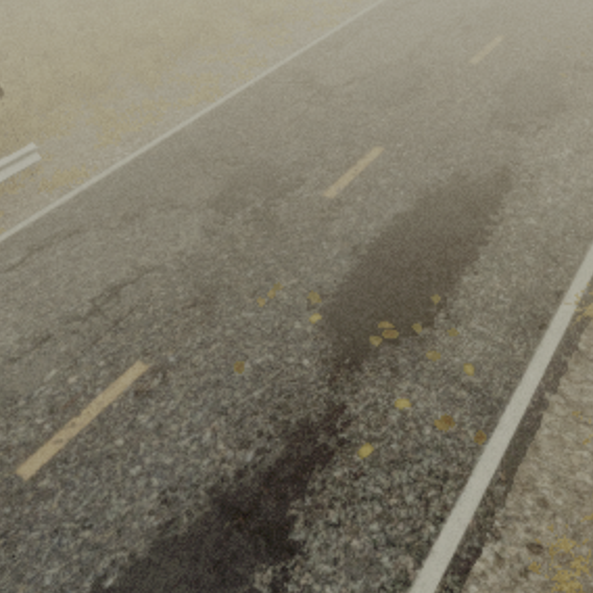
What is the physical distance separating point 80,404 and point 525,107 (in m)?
8.26

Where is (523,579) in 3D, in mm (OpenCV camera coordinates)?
(1873, 2294, 5540)

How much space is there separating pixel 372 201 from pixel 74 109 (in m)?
6.90

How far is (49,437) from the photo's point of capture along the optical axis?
271 inches

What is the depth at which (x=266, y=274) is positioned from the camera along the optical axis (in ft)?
27.3

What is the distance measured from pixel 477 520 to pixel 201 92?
9501 millimetres

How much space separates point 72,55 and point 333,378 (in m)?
10.6

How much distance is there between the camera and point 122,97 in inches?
519

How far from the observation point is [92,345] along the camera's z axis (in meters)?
7.77

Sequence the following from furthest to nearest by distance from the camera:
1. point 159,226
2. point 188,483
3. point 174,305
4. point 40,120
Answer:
point 40,120 > point 159,226 > point 174,305 > point 188,483

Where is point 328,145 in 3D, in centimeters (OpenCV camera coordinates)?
(54, -244, 1050)

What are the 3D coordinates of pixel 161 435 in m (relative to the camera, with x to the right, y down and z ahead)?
(-1.26, 1.30, 6.75)

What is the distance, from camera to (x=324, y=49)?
44.8 ft

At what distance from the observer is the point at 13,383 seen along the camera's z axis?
7506 millimetres

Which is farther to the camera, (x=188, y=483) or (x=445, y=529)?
(x=188, y=483)

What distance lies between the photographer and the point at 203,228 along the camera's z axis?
9.20m

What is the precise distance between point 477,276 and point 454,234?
0.83 metres

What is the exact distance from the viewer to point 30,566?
5.95 m

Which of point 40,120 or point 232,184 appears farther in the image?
point 40,120

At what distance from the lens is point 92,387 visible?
7.30 meters

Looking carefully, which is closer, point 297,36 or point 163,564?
point 163,564

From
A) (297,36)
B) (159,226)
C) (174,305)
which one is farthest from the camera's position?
(297,36)

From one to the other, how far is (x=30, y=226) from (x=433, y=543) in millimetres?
7131
